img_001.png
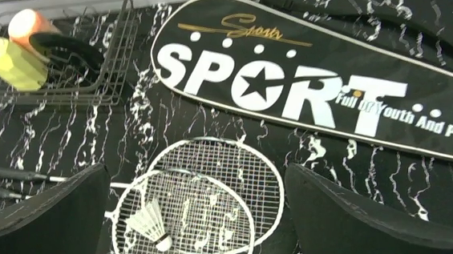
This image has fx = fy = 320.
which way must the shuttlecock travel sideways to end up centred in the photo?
Right

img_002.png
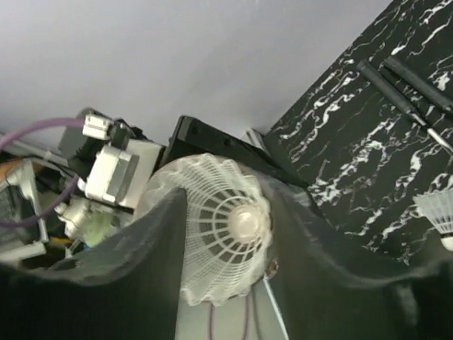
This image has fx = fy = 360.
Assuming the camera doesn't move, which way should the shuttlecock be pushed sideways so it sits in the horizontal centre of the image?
Left

